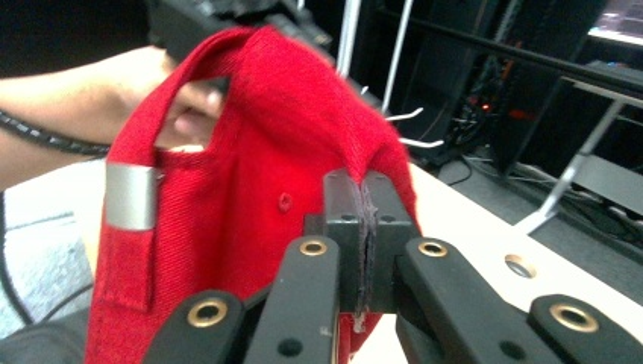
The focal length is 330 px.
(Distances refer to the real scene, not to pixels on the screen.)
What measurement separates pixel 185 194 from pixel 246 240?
1.39 inches

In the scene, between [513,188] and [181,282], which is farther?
[513,188]

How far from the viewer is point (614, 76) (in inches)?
36.60

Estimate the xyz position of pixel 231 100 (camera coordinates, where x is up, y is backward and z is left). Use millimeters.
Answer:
(33, -133, 36)

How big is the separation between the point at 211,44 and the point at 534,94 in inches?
73.65

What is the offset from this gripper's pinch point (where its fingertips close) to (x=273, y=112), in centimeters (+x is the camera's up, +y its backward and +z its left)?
(3.1, -0.6, 2.6)

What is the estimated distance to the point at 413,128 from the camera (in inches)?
70.89

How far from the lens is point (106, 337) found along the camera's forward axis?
0.422 feet

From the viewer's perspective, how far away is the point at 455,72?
156.9 cm

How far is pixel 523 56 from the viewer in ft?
3.52

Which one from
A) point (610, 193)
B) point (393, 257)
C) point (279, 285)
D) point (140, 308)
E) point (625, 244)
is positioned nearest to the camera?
point (279, 285)

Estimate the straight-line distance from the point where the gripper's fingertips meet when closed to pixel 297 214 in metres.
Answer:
0.04

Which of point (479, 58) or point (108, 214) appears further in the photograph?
point (479, 58)

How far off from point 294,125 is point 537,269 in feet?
1.79

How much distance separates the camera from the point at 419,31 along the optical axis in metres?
1.34

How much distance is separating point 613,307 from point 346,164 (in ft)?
1.87

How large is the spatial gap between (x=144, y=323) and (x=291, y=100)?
0.09 metres

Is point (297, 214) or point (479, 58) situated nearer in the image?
point (297, 214)

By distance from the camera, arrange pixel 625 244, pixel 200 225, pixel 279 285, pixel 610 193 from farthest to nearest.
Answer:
pixel 625 244, pixel 610 193, pixel 200 225, pixel 279 285

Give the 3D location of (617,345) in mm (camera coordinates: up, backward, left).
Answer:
(-24, -49, -44)

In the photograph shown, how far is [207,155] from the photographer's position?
0.14m

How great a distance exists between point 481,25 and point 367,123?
1605 millimetres

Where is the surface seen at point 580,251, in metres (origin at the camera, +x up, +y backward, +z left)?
(-0.325, -1.529, -1.212)

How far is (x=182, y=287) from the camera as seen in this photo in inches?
4.66

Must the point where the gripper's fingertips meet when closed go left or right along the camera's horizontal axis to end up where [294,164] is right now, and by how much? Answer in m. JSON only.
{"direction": "left", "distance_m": 0.020}

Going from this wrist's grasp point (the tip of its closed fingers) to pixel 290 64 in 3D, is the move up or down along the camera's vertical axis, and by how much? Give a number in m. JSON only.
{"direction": "up", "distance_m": 0.052}

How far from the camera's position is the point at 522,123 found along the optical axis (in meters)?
1.67
